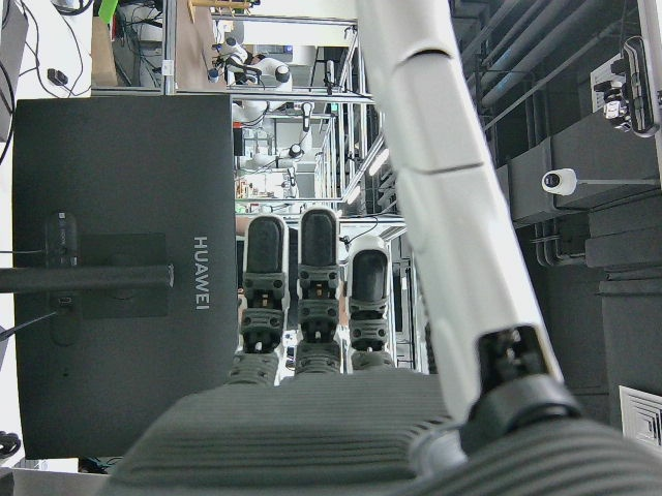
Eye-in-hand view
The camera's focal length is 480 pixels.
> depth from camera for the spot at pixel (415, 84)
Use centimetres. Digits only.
17.2
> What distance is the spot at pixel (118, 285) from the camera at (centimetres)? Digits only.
62.1
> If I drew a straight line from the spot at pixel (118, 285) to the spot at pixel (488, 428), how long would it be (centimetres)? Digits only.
61.4
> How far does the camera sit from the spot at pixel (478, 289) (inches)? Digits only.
3.9
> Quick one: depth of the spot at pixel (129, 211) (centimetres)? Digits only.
69.8
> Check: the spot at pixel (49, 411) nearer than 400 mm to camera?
no
